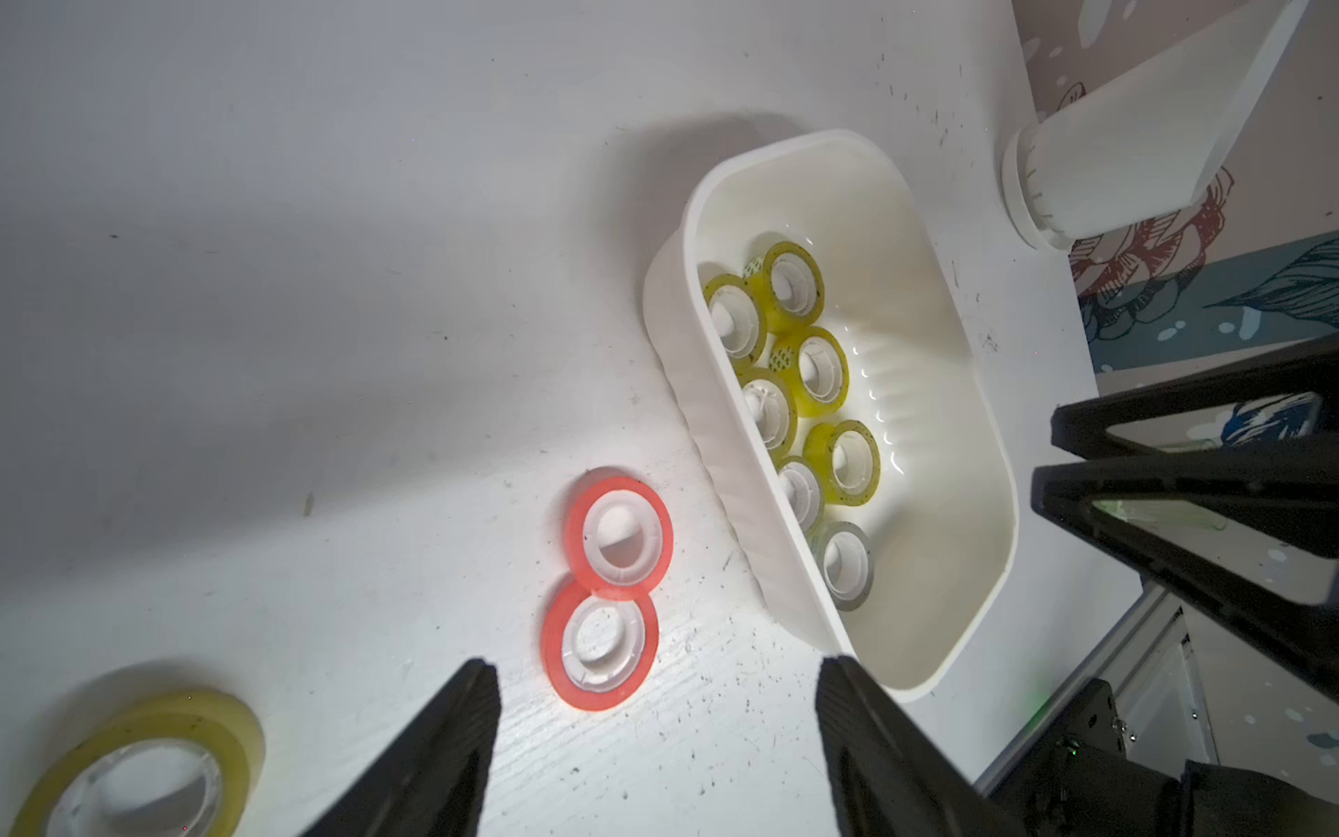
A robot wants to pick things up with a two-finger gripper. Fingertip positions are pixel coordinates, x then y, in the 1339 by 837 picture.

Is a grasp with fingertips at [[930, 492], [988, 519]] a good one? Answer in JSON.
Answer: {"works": true}

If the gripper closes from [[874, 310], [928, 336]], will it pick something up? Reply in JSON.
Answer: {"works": false, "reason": "off_balance"}

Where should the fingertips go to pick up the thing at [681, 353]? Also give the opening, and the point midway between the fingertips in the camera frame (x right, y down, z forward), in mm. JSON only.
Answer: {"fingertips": [[706, 155], [743, 234]], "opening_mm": 40, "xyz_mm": [31, -100, 234]}

